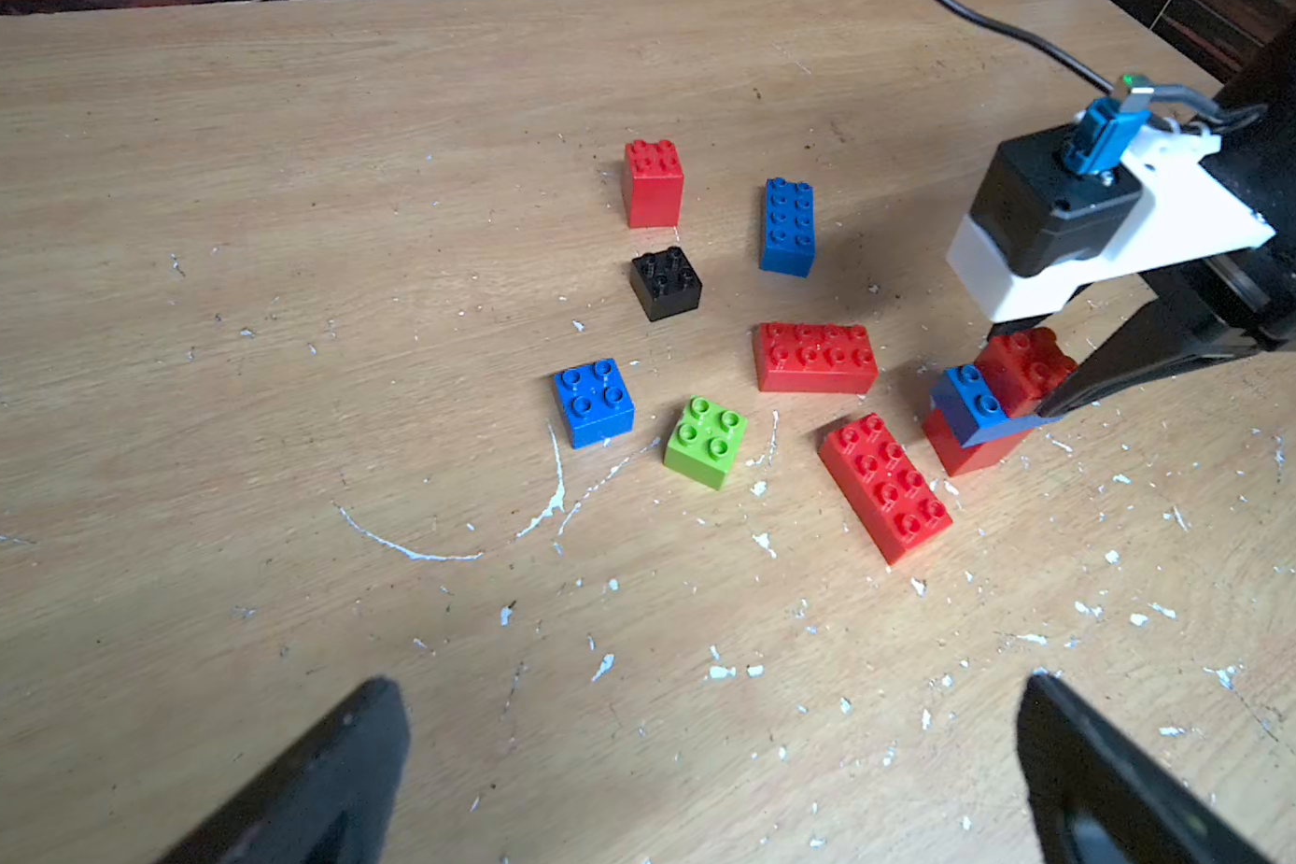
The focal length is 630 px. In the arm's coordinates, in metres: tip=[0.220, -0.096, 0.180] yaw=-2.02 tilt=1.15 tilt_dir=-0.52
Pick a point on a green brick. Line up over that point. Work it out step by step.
Green brick: at (709, 430)
Going straight down, the gripper lands at: (617, 809)
Error right in the image ~ 0.033 m
Error up in the image ~ 0.141 m
Image right, in the arm's axes = (cos(yaw), sin(yaw)) = (cos(-2.02), sin(-2.02)) = (-0.434, -0.901)
Image up, in the arm's axes = (-sin(yaw), cos(yaw)) = (0.901, -0.434)
Move = error right * image right + error up * image up = 0.033 * (-0.434, -0.901) + 0.141 * (0.901, -0.434) = (0.113, -0.091) m
New position = tip + move = (0.220, -0.096) + (0.113, -0.091) = (0.333, -0.187) m
Distance to move = sqrt(0.113**2 + (-0.091)**2) = 0.145 m
Lined up already (within 0.02 m)? 0.145 >= 0.02, so no
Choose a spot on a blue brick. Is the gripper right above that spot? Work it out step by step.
Blue brick: at (790, 239)
Going straight down, the gripper lands at: (617, 809)
Error right in the image ~ 0.085 m
Error up in the image ~ 0.272 m
Image right, in the arm's axes = (cos(yaw), sin(yaw)) = (cos(-2.02), sin(-2.02)) = (-0.434, -0.901)
Image up, in the arm's axes = (-sin(yaw), cos(yaw)) = (0.901, -0.434)
Move = error right * image right + error up * image up = 0.085 * (-0.434, -0.901) + 0.272 * (0.901, -0.434) = (0.208, -0.195) m
New position = tip + move = (0.220, -0.096) + (0.208, -0.195) = (0.428, -0.291) m
Distance to move = sqrt(0.208**2 + (-0.195)**2) = 0.285 m
Lined up (within 0.02 m)? 0.285 >= 0.02, so no
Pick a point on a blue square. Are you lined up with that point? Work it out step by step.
Blue square: at (964, 399)
Going straight down, the gripper lands at: (617, 809)
Error right in the image ~ 0.147 m
Error up in the image ~ 0.145 m
Image right, in the arm's axes = (cos(yaw), sin(yaw)) = (cos(-2.02), sin(-2.02)) = (-0.434, -0.901)
Image up, in the arm's axes = (-sin(yaw), cos(yaw)) = (0.901, -0.434)
Move = error right * image right + error up * image up = 0.147 * (-0.434, -0.901) + 0.145 * (0.901, -0.434) = (0.067, -0.195) m
New position = tip + move = (0.220, -0.096) + (0.067, -0.195) = (0.287, -0.291) m
Distance to move = sqrt(0.067**2 + (-0.195)**2) = 0.206 m
Lined up (within 0.02 m)? 0.206 >= 0.02, so no
